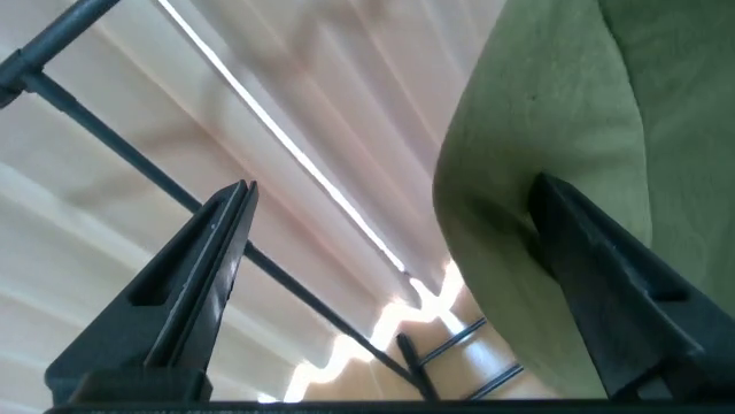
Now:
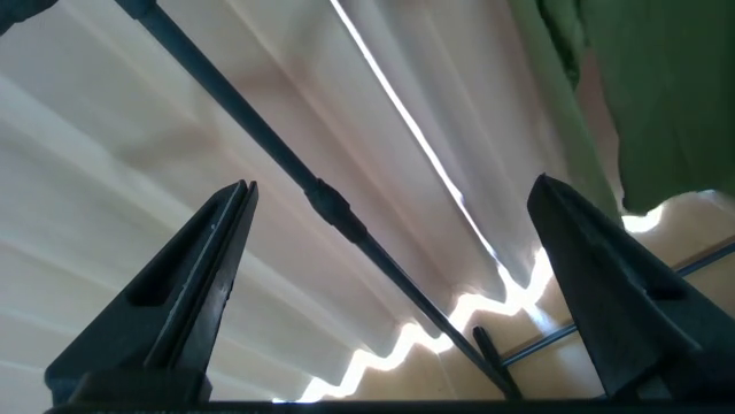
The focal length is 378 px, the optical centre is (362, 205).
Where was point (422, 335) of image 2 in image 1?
[353, 344]
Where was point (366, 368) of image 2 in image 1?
[310, 382]
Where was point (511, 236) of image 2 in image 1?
[417, 252]
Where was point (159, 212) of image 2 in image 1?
[106, 247]
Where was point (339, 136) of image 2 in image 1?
[254, 175]
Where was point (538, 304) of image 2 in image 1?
[451, 310]
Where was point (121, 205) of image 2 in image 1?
[70, 239]
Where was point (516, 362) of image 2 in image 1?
[431, 362]
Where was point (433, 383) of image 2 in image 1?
[365, 388]
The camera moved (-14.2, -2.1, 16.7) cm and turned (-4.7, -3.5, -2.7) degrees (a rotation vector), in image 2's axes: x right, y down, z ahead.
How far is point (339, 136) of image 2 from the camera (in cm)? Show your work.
Same point in image 1: (254, 175)
Lens distortion: small
Without the rotation = (254, 175) rotated by (4.7, 3.5, 2.7) degrees = (280, 140)
Shift in x = 280 − 339 = -59 px
Pixels from centre = 280 − 362 = -82 px
Depth = (focal length × move right − pixels from centre × move ahead) / shift = (378 × (-14.2) − (-82) × 16.7) / (-59) = (-5367.6 − (-1369.4)) / (-59) = -3998.2 / (-59) = 67.8 cm
